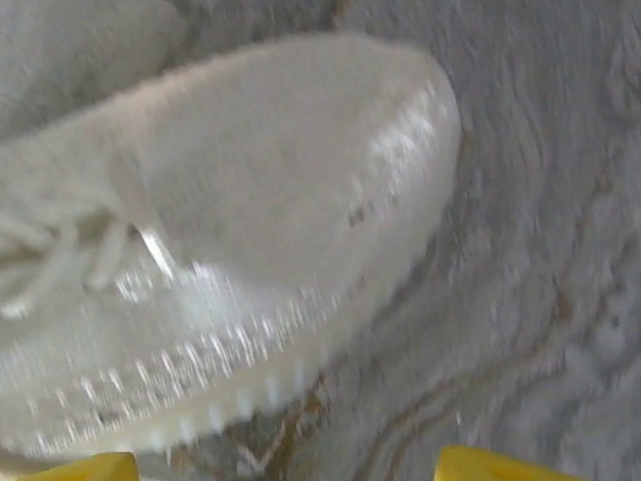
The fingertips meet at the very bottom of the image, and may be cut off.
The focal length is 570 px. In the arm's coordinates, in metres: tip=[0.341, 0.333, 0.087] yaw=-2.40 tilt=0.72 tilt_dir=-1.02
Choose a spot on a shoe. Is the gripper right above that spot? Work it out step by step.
Shoe: pixel (140, 273)
Where the gripper would land: (248, 453)
Gap right in the image ~ -0.028 m
Gap up in the image ~ 0.042 m
Image right, in the arm's axes = (cos(yaw), sin(yaw)) = (cos(-2.40), sin(-2.40)) = (-0.737, -0.675)
Image up, in the arm's axes = (-sin(yaw), cos(yaw)) = (0.675, -0.737)
Move = gap right * image right + gap up * image up = -0.028 * (-0.737, -0.675) + 0.042 * (0.675, -0.737) = (0.049, -0.012) m
Target = tip + move = (0.341, 0.333) + (0.049, -0.012) = (0.390, 0.321) m
Length of the move = sqrt(0.049**2 + (-0.012)**2) = 0.050 m
Lined up (within 0.02 m)? 0.050 >= 0.02, so no
